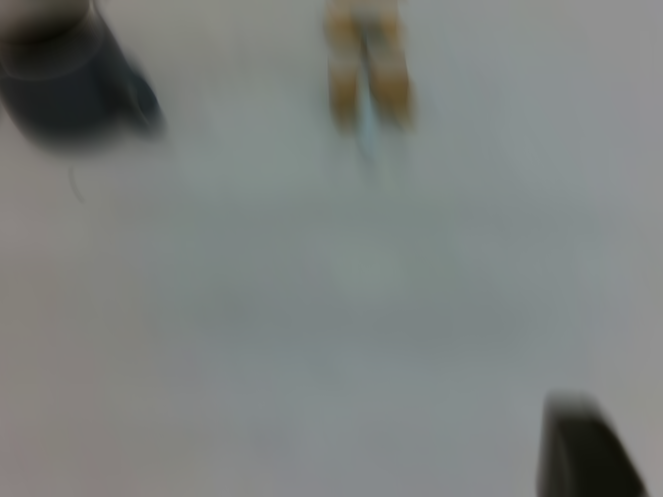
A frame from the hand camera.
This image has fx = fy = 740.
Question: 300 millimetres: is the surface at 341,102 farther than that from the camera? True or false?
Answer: true

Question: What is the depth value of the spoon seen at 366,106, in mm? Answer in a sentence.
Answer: The spoon seen at 366,106 appears at a camera distance of 556 millimetres.

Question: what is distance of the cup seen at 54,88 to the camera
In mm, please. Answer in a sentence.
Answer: By my estimate, the cup seen at 54,88 is 523 millimetres from the camera.

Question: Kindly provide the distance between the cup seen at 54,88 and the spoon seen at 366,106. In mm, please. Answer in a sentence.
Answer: The 3D distance between the cup seen at 54,88 and the spoon seen at 366,106 comes to 219 millimetres.

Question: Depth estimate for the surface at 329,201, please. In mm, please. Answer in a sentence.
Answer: In camera coordinates, the surface at 329,201 has a depth of 554 millimetres.

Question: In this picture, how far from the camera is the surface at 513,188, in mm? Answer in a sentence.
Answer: Along the camera's viewing axis, the surface at 513,188 is 562 millimetres out.

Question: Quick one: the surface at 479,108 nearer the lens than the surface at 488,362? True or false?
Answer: false

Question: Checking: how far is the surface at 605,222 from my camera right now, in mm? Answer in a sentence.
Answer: The surface at 605,222 is at a depth of 548 millimetres.

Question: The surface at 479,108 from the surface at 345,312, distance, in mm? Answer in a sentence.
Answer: The real-world distance between the surface at 479,108 and the surface at 345,312 is approximately 208 millimetres.

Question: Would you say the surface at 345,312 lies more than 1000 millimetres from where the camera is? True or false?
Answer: false

